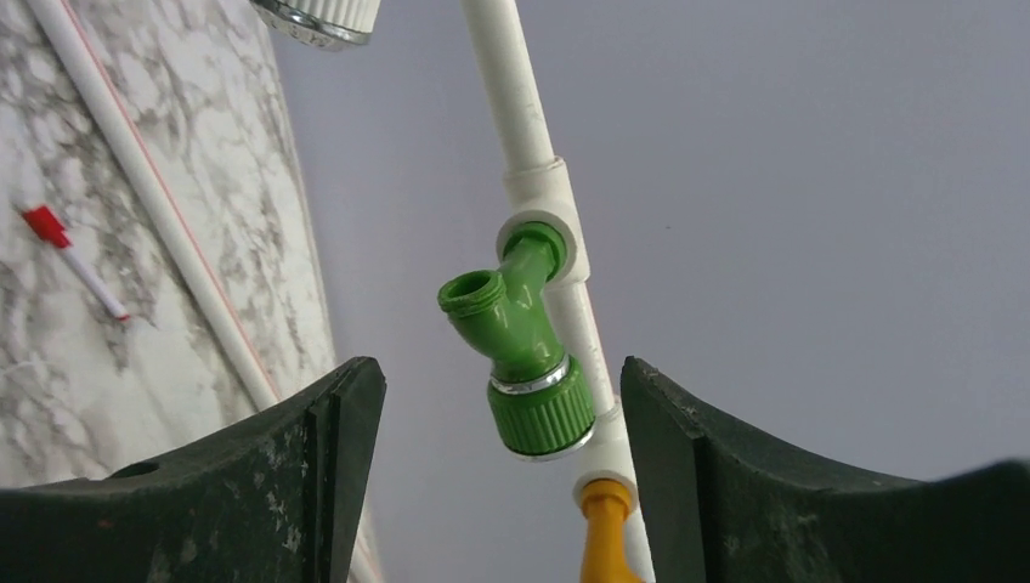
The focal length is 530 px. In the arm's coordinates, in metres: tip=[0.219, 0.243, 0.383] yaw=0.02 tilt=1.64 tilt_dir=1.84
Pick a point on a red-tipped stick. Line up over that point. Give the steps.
Red-tipped stick: at (94, 282)
Spot straight below the gripper: left of the picture
Gap right in the picture ≈ 0.029 m
Gap up in the picture ≈ 0.237 m
Picture right, in the arm's axes = (cos(yaw), sin(yaw)) = (cos(0.02), sin(0.02)) = (1.000, 0.020)
Picture up, in the arm's axes = (-sin(yaw), cos(yaw)) = (-0.020, 1.000)
Move = gap right × picture right + gap up × picture up = 0.029 × (1.000, 0.020) + 0.237 × (-0.020, 1.000) = (0.024, 0.238) m
Goal = tip + move = (0.219, 0.243) + (0.024, 0.238) = (0.243, 0.481) m
Length of the move = √(0.024² + 0.238²) = 0.239 m
Lined up before the move (within 0.02 m)? 0.239 ≥ 0.02, so no
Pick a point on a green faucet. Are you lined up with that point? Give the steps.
Green faucet: at (522, 334)
Spot straight below the gripper: left of the picture
Gap right in the picture ≈ 0.008 m
Gap up in the picture ≈ 0.021 m
Picture right, in the arm's axes = (cos(yaw), sin(yaw)) = (cos(0.02), sin(0.02)) = (1.000, 0.020)
Picture up, in the arm's axes = (-sin(yaw), cos(yaw)) = (-0.020, 1.000)
Move = gap right × picture right + gap up × picture up = 0.008 × (1.000, 0.020) + 0.021 × (-0.020, 1.000) = (0.008, 0.021) m
Goal = tip + move = (0.219, 0.243) + (0.008, 0.021) = (0.227, 0.264) m
Length of the move = √(0.008² + 0.021²) = 0.022 m
Lined up (within 0.02 m)? 0.022 ≥ 0.02, so no
